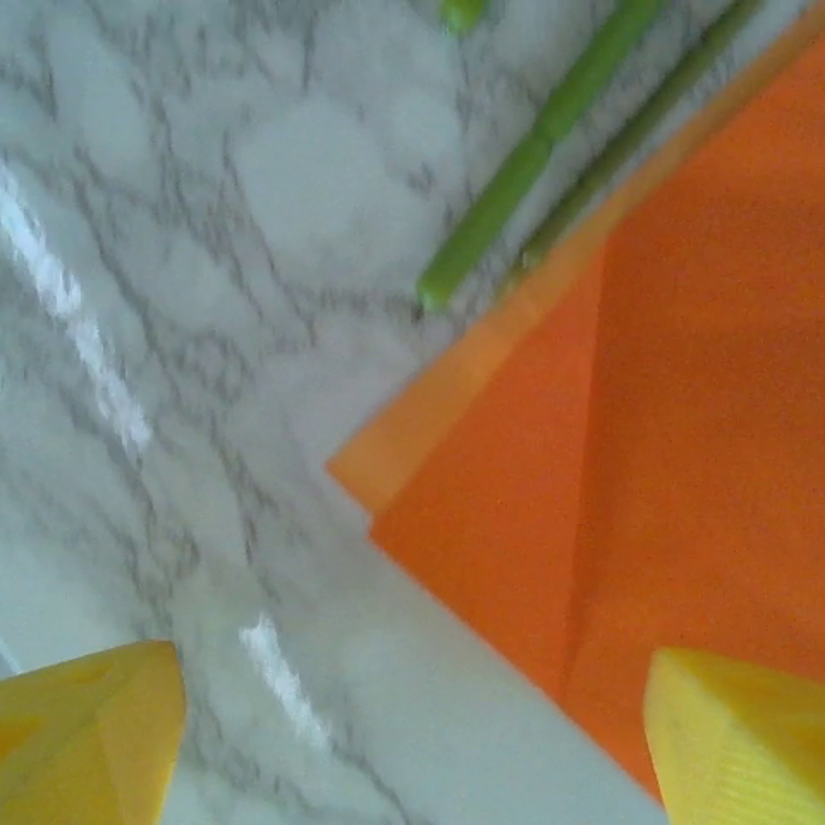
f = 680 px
Prompt: right shift needed to reach the marble at (153, 219)?
Response: Nope

Prompt: Work out whether, in its camera frame, the gripper shifts up or down to point straight at the marble at (153, 219).
Response: Up

